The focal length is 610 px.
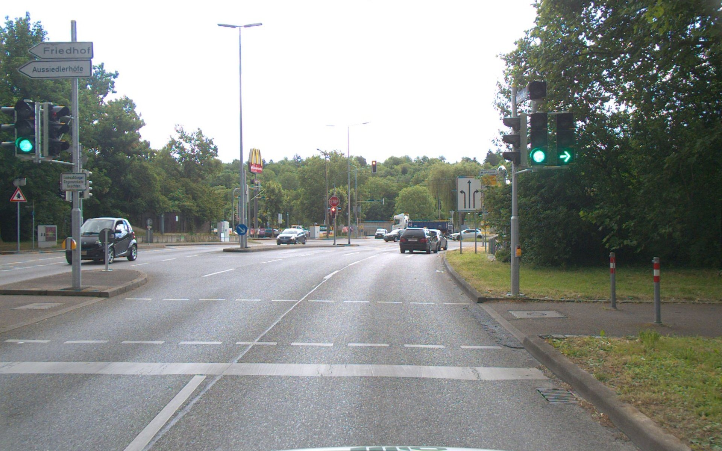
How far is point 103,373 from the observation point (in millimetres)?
6037

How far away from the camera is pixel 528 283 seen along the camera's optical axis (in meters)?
14.5

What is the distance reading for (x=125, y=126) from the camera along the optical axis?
45778mm

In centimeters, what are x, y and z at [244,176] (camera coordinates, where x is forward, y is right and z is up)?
(3234, -654, 229)

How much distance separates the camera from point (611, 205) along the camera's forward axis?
20.5 meters

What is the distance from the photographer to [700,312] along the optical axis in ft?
33.0

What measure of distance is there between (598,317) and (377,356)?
444cm

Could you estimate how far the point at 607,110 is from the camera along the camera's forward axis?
66.9ft

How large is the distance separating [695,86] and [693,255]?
4997mm

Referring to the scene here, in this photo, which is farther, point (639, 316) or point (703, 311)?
point (703, 311)

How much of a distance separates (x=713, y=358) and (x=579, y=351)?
1269 mm

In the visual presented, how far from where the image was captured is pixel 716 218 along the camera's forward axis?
1778cm

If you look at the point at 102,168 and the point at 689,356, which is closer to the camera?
the point at 689,356

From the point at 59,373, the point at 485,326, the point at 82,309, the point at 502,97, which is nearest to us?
the point at 59,373

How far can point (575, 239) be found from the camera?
18.6m

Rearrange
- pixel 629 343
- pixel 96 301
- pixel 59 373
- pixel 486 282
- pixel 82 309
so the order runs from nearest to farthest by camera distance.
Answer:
1. pixel 59 373
2. pixel 629 343
3. pixel 82 309
4. pixel 96 301
5. pixel 486 282

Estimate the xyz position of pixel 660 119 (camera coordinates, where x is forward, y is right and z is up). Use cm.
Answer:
(2089, 1012, 335)

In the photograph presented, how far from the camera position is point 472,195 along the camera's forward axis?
95.3 ft

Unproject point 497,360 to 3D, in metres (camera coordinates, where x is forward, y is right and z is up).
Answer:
(6.92, 1.49, -1.51)

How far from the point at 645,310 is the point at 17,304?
1079cm

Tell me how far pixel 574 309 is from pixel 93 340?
301 inches

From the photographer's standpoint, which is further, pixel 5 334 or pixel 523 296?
pixel 523 296

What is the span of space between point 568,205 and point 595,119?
9.07ft
